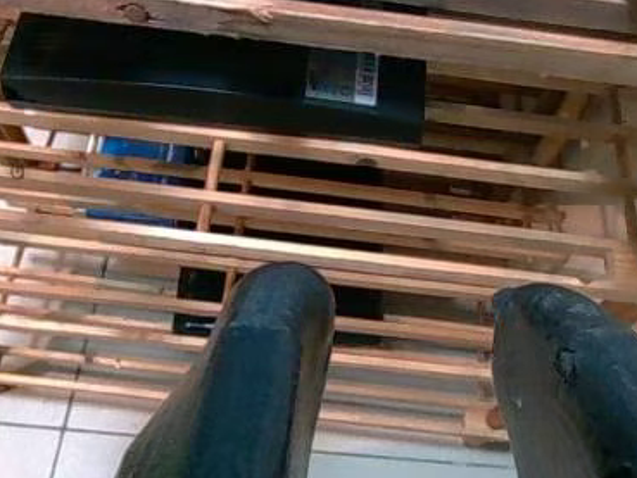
How far away from the viewer does the black box seen at [209, 81] sit? Give it in m.
Answer: 0.366 meters
Tell me which of the spot at [325, 26] and the spot at [12, 475] sits nearer to the lens.
Answer: the spot at [325, 26]
Need depth of the spot at [596, 375] from the camera. Give it in m.
Answer: 0.068 meters
please estimate depth for the spot at [294, 87]
Give it in m.
Answer: 0.369 meters
The spot at [596, 185] and the black box seen at [209, 81]: distance? Give it in m.
Answer: 0.256 meters
What's nearer the camera in this picture, the spot at [596, 185] or the spot at [123, 283]?
Answer: the spot at [596, 185]
Estimate how far the spot at [294, 87] lies from the spot at [596, 375] in the physical scene. Give it in m.
Answer: 0.317 meters
